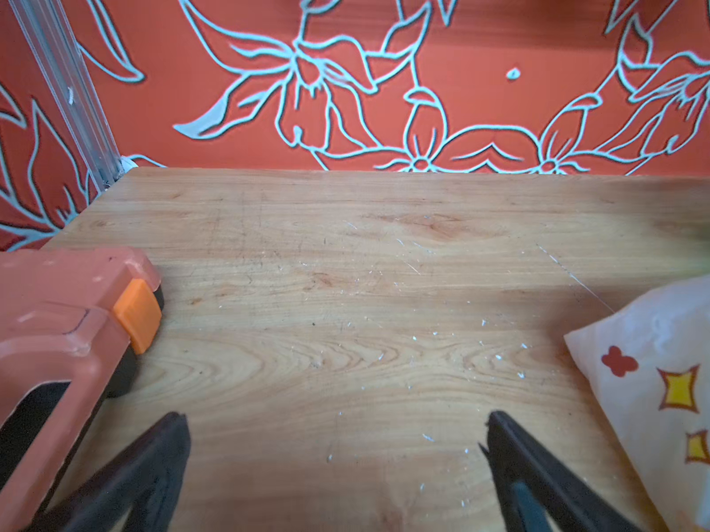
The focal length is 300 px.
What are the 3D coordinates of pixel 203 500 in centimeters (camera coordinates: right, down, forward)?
(-8.0, 11.5, 15.5)

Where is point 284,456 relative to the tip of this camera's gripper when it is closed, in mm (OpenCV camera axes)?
(-36, 55, 77)

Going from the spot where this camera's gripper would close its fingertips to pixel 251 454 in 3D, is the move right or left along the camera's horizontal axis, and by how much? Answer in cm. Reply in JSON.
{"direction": "left", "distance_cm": 5.5}

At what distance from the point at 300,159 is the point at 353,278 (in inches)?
10.38

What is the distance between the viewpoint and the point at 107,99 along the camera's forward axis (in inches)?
15.01

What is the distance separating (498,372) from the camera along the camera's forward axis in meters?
0.23

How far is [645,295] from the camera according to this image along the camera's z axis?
18.5 cm

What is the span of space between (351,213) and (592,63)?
42.3 centimetres

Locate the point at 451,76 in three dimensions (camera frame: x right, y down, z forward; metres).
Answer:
(0.140, -0.260, 0.436)

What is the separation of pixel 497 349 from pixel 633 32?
0.51m

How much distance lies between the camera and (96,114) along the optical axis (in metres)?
0.38

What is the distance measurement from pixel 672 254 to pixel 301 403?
0.44 m

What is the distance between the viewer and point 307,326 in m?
0.24

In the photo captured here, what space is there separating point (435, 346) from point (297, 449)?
12.3 centimetres

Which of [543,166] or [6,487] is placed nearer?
[6,487]

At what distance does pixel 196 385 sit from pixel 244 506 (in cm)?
7.9

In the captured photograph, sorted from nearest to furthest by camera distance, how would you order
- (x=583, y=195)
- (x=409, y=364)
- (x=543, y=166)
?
1. (x=409, y=364)
2. (x=583, y=195)
3. (x=543, y=166)

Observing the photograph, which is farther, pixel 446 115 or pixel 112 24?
pixel 446 115

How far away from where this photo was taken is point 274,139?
0.45 m

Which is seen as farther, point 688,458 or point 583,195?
point 583,195

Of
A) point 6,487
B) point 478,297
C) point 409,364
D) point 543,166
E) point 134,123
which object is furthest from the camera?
point 543,166

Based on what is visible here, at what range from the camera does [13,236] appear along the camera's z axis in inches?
12.20

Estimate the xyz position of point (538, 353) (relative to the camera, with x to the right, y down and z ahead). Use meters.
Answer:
(0.141, 0.063, 0.242)

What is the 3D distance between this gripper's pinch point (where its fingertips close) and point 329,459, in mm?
97

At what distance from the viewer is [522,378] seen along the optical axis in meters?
0.23

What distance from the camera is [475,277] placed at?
304mm

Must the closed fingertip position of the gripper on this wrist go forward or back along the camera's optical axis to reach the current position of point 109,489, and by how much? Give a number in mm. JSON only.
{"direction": "back", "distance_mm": 34}
